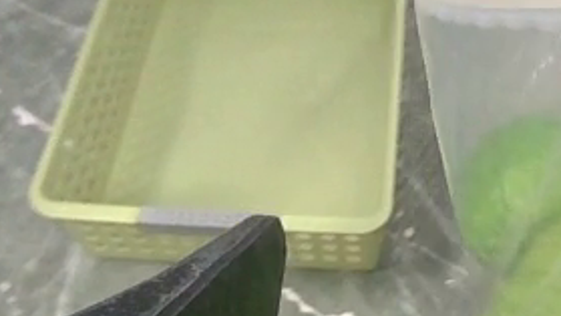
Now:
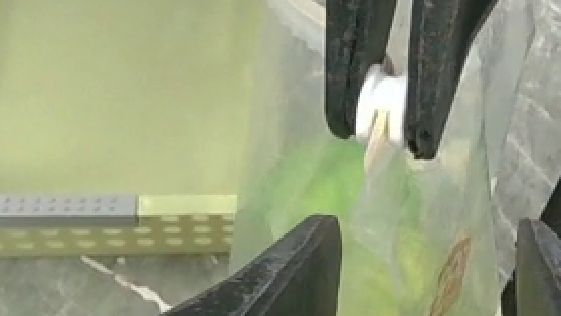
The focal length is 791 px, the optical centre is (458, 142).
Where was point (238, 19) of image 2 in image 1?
[370, 70]
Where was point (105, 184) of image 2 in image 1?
[260, 204]
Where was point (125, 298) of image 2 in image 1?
hidden
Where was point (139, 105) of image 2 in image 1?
[289, 142]
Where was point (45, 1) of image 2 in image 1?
[218, 57]
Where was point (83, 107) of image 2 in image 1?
[245, 143]
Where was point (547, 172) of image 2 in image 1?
out of view
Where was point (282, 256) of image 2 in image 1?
on the gripper
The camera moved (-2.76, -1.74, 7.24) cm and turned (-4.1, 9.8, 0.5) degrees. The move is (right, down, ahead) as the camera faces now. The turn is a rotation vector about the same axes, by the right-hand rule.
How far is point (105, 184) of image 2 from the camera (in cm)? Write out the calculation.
Match in image 1: (260, 204)
Lens distortion: small
Without the rotation = (260, 204) rotated by (4.1, -9.8, -0.5) degrees = (109, 152)
Shift in y = 152 - 184 = -32 px
Pixels from centre = 152 - 142 = 10 px
Depth = (focal length × move down - pixels from centre × move ahead) / shift = (791 × (-1.74) - 10 × 7.24) / (-32) = (-1376.34 - 72.4) / (-32) = -1448.74 / (-32) = 45.3 cm
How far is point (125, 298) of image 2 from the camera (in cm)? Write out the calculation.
Match in image 1: hidden, so can't triangulate
Depth by eye ≈ 42.1 cm
